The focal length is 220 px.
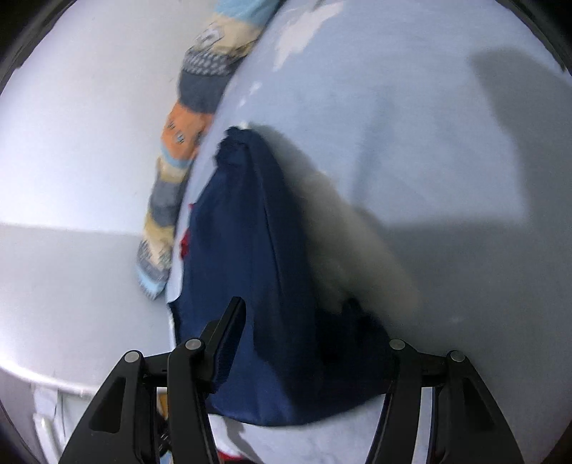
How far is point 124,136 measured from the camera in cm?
79.5

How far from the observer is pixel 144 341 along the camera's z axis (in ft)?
2.89

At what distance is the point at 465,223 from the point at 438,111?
0.05 meters

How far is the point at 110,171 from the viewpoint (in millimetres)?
887

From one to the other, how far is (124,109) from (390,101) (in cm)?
121.0

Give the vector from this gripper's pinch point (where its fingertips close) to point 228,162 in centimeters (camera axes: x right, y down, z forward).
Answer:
(-6.8, -12.6, 9.4)

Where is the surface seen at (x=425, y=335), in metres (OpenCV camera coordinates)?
(0.053, 0.035, 0.068)

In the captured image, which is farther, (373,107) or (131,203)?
(131,203)

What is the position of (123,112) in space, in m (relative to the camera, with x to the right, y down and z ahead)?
(-0.827, -0.652, 0.699)

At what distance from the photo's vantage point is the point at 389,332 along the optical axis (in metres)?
0.08

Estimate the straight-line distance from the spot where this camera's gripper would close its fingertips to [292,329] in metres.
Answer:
0.03

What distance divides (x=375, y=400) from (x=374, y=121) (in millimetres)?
139

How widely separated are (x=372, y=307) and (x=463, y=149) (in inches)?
3.09

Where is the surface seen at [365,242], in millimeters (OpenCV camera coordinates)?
(35, -1, 97)

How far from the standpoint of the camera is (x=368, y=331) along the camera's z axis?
8.6cm

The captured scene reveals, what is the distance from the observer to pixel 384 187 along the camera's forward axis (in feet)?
0.30

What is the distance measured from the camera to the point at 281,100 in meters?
0.18

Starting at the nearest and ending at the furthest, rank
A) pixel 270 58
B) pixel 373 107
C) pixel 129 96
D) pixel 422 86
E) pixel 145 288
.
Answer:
pixel 422 86 → pixel 373 107 → pixel 270 58 → pixel 129 96 → pixel 145 288

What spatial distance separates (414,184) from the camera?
0.256 ft

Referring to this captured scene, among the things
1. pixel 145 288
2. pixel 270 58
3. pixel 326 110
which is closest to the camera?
pixel 326 110

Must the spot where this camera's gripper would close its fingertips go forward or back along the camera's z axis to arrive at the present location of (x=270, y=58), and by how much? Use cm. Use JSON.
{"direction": "forward", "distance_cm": 9.6}

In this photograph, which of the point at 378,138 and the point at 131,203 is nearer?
the point at 378,138

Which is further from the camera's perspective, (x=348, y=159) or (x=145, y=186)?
(x=145, y=186)

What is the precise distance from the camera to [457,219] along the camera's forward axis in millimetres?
63

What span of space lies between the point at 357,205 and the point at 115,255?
1.53 m

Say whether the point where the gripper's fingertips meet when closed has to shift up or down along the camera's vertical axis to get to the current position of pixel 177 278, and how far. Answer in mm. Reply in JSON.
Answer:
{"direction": "down", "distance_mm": 80}

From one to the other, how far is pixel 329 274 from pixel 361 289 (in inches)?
0.88
